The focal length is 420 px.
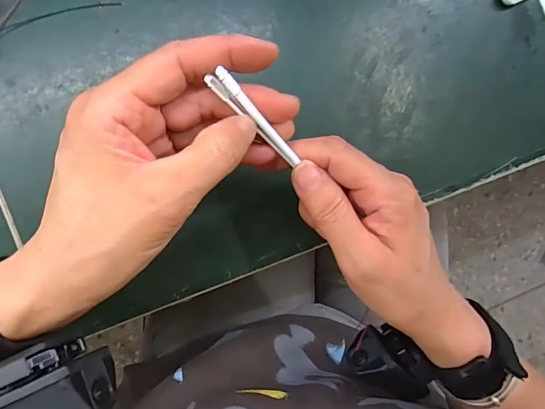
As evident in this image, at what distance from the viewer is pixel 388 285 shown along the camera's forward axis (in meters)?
0.219

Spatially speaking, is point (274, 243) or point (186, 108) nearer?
point (186, 108)

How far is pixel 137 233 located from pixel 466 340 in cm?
19.4

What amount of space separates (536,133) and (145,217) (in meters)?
0.293

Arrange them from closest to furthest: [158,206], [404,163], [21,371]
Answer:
[158,206] → [21,371] → [404,163]

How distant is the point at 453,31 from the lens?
0.303m

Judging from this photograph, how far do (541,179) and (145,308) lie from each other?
1.210m

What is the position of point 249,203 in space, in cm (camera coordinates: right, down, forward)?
(-1.6, -0.1, 28.1)

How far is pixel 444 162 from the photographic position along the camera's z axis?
30.9 cm

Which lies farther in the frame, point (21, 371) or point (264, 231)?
point (264, 231)

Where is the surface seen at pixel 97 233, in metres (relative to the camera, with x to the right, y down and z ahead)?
(-0.070, 0.012, 0.164)

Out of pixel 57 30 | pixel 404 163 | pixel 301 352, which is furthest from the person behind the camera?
pixel 301 352

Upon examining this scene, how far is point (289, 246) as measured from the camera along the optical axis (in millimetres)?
289

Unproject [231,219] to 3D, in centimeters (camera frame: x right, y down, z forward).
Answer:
(-2.8, 1.0, 28.1)

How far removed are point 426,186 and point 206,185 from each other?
19.0cm

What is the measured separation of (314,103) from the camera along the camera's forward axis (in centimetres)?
29.6

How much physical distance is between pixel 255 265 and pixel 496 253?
3.450 ft

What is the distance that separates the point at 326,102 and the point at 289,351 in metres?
0.209

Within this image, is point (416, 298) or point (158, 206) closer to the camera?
point (158, 206)

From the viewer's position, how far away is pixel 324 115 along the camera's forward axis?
11.69 inches

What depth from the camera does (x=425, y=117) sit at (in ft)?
0.991

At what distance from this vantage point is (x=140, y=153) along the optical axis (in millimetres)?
176

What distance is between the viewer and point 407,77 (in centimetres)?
29.8
